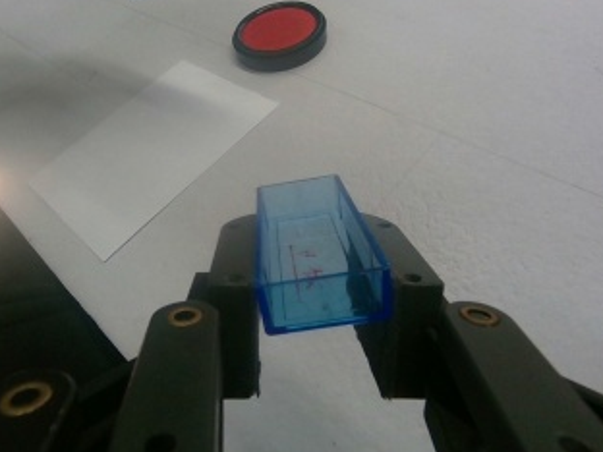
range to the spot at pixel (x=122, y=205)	9.7 inches.
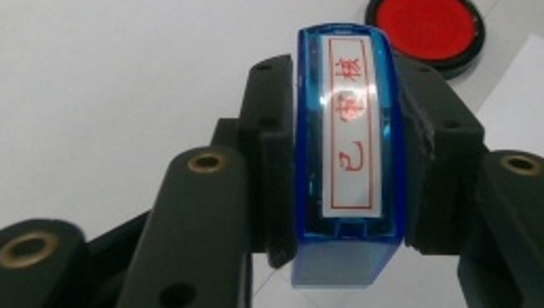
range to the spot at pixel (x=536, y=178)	2.9 inches.
